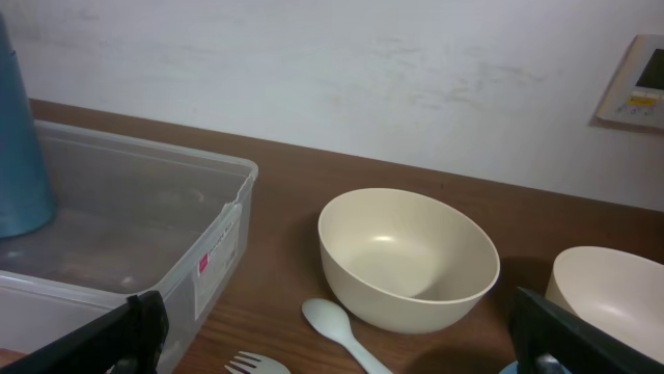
What's the offset between my fingertips and the spoon, per axis of my own frame, in cm?
left: 0.3 cm, down: 15.4 cm, forward: 14.7 cm
Tool tip moves 50 cm along its heading. Still short of the container seen at (146, 232) afterwards?
no
Should you shift left or right to be lined up with the cream bowl seen at (411, 263)?
right
Would a move to the left bring the gripper in line with the container seen at (146, 232)?
yes
